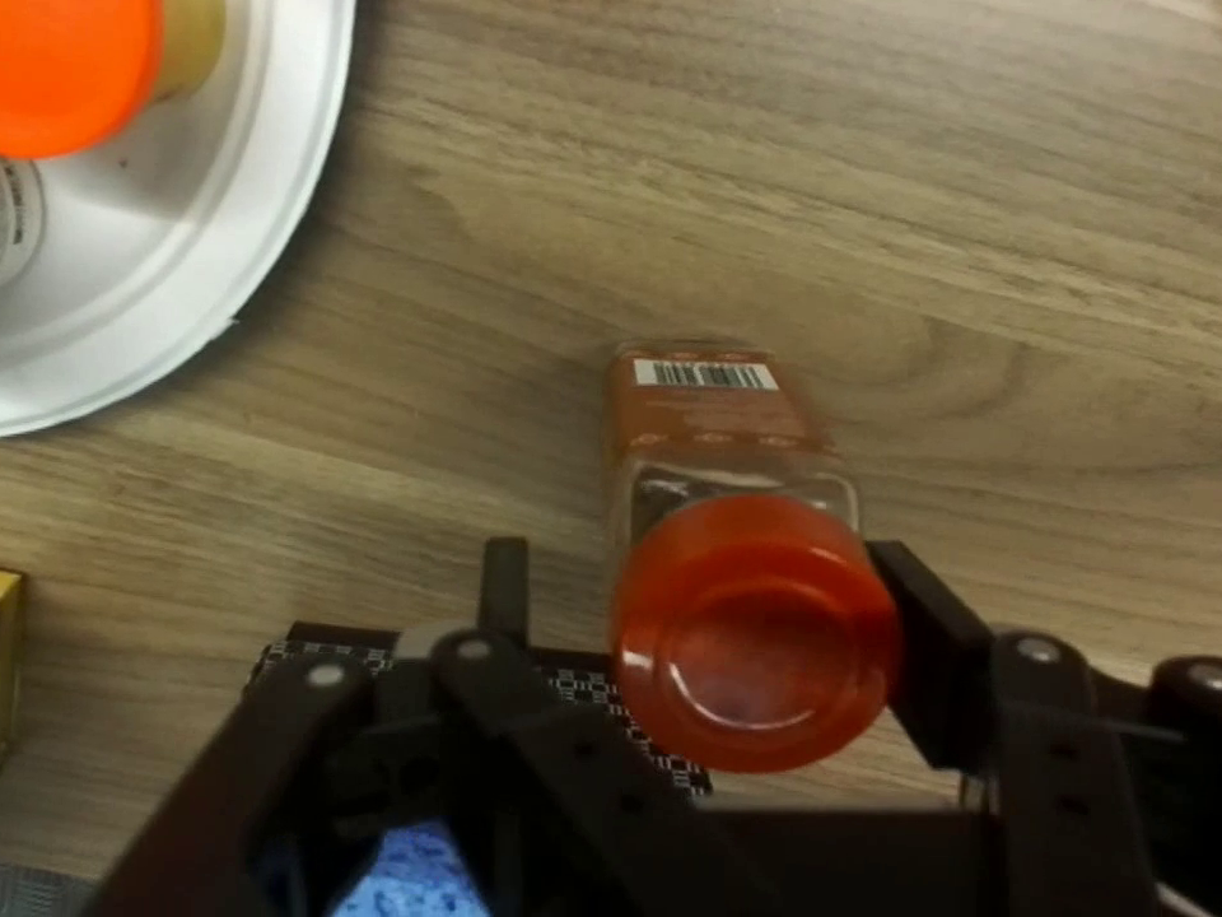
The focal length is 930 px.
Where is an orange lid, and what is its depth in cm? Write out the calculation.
Position in the image: (755, 653)
Endpoints: (616, 632), (899, 632)
Apparent span = 899 - 616 = 283 px
Real span ≈ 4.1 cm
Depth = focal length × real span / apparent span = 930 × 4.1 / 283 = 13.5 cm
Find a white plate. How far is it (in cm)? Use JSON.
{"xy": [172, 205], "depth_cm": 21.2}
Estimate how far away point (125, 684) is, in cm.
27.6
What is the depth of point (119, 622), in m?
0.268
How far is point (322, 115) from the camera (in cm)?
19.5
